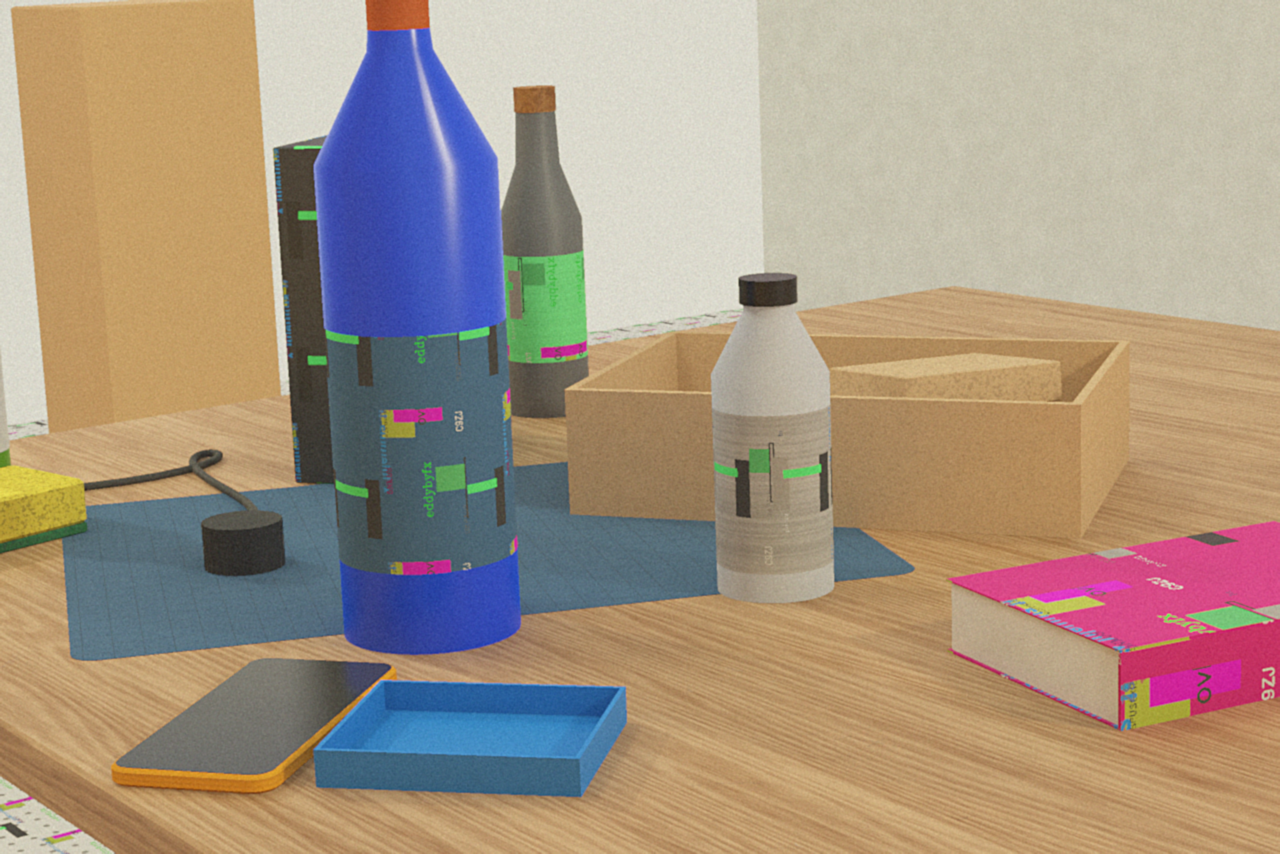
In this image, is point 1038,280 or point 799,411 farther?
point 1038,280

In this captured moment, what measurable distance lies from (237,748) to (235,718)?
0.04 m

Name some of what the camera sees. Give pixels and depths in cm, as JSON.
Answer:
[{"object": "cap", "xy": [243, 543], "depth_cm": 129.7}, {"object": "tray", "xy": [473, 738], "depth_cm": 101.7}]

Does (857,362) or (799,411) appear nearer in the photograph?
(799,411)

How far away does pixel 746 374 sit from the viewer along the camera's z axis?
119.2cm

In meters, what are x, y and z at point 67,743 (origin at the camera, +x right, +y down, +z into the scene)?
(-0.249, 0.138, 1.040)

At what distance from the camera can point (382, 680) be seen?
1058 mm

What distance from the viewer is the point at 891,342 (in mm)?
1527

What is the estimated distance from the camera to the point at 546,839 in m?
0.91

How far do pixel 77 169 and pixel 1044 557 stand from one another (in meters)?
2.91

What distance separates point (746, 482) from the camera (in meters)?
1.20

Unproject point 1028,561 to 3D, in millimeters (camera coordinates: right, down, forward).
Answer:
(207, 72, 1272)

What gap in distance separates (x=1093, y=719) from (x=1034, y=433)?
0.31 meters

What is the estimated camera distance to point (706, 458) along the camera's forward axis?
54.13 inches

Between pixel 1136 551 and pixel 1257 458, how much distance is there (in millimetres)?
369

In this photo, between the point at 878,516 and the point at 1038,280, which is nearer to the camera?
the point at 878,516

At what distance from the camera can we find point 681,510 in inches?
54.59

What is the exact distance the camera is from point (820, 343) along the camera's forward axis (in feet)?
5.06
